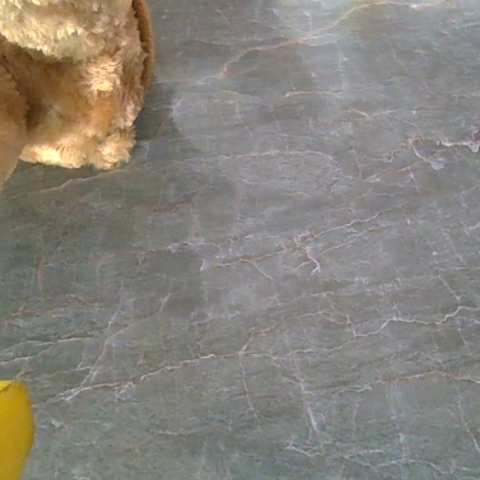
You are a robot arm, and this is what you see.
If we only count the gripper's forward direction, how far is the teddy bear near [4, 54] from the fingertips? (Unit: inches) 5.7 in
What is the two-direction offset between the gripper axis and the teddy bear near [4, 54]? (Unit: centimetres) Left 11.2 cm, up 4.4 cm
